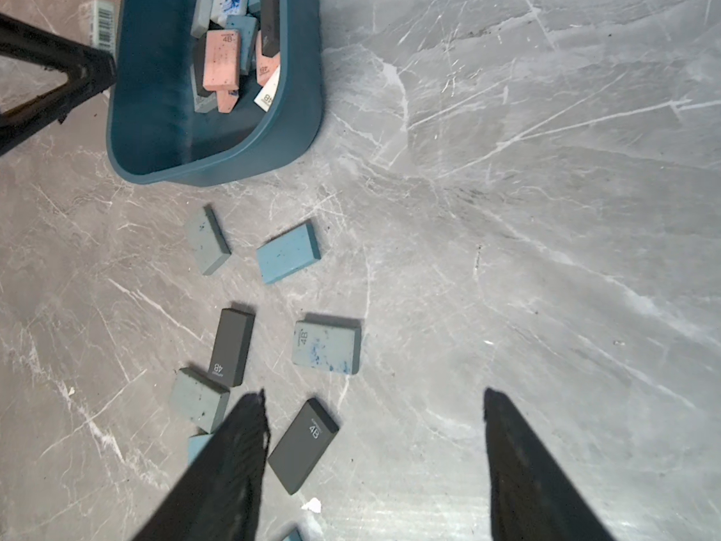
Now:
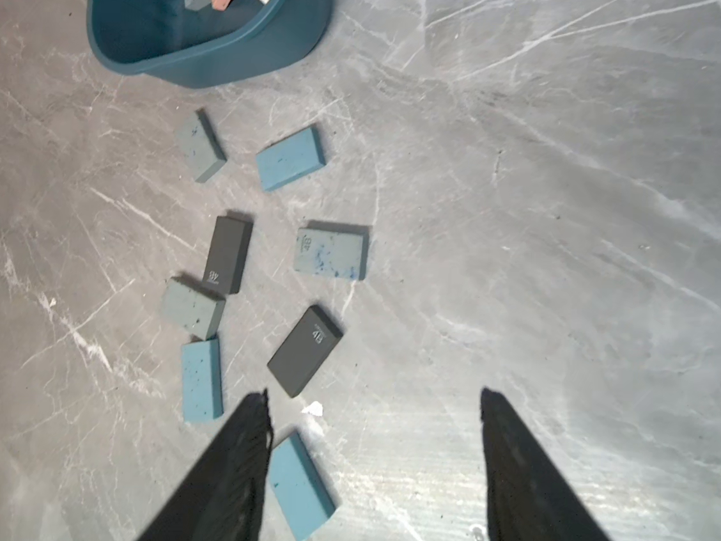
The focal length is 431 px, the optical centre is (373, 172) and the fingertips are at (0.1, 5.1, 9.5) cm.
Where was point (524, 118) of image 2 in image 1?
[500, 215]
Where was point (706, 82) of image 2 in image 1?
[665, 181]
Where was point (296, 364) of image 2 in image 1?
[296, 459]
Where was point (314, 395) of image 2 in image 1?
[312, 491]
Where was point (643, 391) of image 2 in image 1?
[628, 492]
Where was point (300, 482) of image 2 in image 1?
out of view
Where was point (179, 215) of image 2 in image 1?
[187, 306]
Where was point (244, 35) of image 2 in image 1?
[244, 148]
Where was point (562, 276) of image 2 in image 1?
[543, 372]
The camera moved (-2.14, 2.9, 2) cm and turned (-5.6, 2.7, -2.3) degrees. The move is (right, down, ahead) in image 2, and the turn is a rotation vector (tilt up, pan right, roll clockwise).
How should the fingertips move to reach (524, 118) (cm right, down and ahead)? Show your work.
In image 1: (500, 215)
Lens distortion: small, but non-square pixels can throw off triangulation
Depth ≈ 23.8 cm
Right of the camera ≈ 8.4 cm
Down from the camera ≈ -2.8 cm
From the fingertips = (right, down, depth) - fingertips = (8.4, -2.8, 23.8) - (0.1, 5.1, 9.5) = (8.3, -7.9, 14.3) cm
Between the fingers? no
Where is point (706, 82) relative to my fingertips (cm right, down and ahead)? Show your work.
In image 1: (665, 181)
Lens distortion: small
Without the rotation = (665, 181) rotated by (5.6, -2.7, 2.3) degrees = (637, 150)
Disparity in x = 637 - 706 = -69 px
Pixels from centre = 637 - 373 = 264 px
Depth = (focal length × move right - pixels from centre × move ahead) / disparity = (431 × (-2.14) - 264 × 2) / (-69) = (-922.34 - 528) / (-69) = -1450.34 / (-69) = 21.0 cm
Right of the camera ≈ 16.3 cm
Down from the camera ≈ -4.1 cm
From the fingertips = (right, down, depth) - fingertips = (16.3, -4.1, 21.0) - (0.1, 5.1, 9.5) = (16.2, -9.2, 11.5) cm
Between the fingers? no
